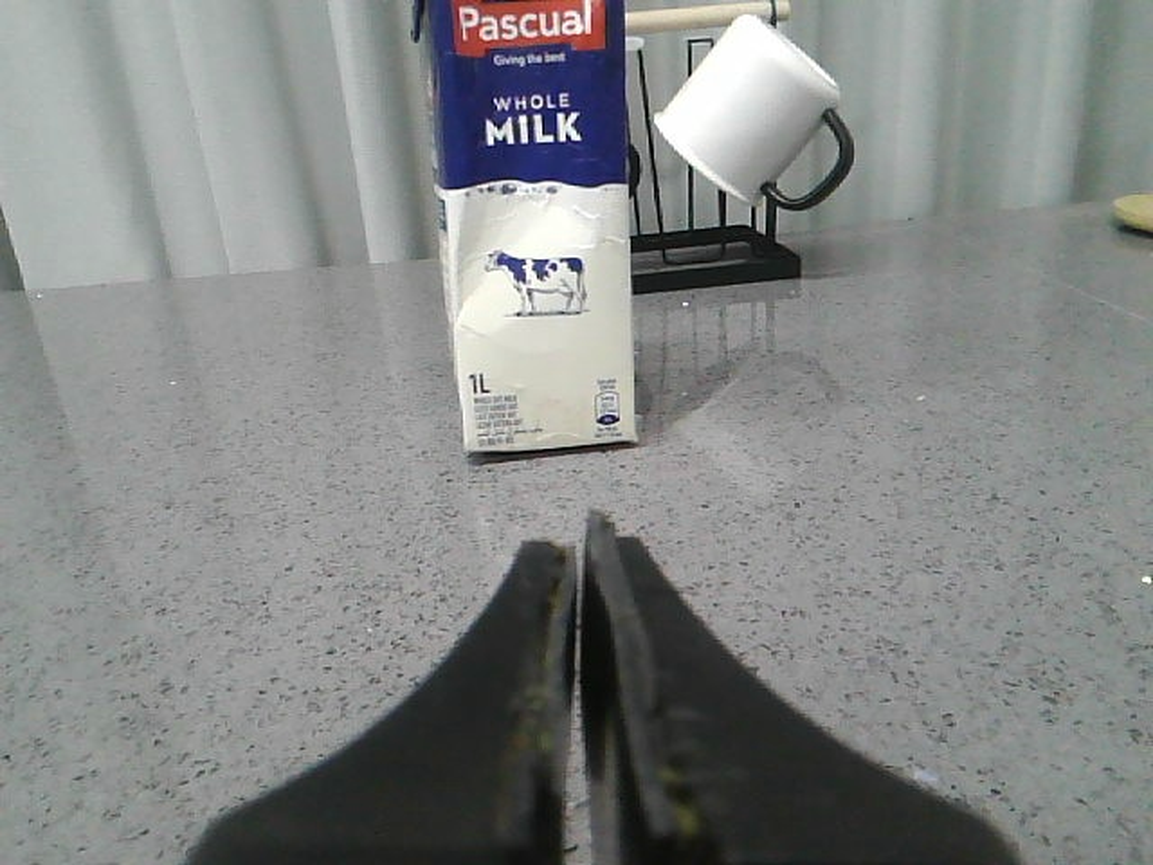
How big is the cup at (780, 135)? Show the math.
Actual size ~ 11.6 cm
Endpoints: (697, 67), (839, 184)
Apparent size = sqrt((839 - 697)**2 + (184 - 67)**2) = 184 px
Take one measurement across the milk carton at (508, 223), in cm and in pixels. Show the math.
Actual size ~ 7.2 cm
Endpoints: (439, 226), (626, 220)
Apparent size = sqrt((626 - 439)**2 + (226 - 220)**2) = 187 px
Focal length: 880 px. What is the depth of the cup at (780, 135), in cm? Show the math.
Distance from the camera = focal length * actual size / apparent size = 880 * 11.6 / 184 = 55.5 cm
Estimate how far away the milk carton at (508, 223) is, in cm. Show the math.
Distance from the camera = focal length * actual size / apparent size = 880 * 7.2 / 187 = 33.9 cm
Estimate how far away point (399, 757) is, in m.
0.066
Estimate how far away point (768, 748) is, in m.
0.069
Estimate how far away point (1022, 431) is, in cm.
36.1
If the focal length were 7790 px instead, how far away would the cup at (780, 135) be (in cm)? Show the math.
Distance from the camera = focal length * actual size / apparent size = 7790 * 11.6 / 184 = 491.1 cm
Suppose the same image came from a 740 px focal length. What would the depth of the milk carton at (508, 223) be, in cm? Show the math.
Distance from the camera = focal length * actual size / apparent size = 740 * 7.2 / 187 = 28.5 cm
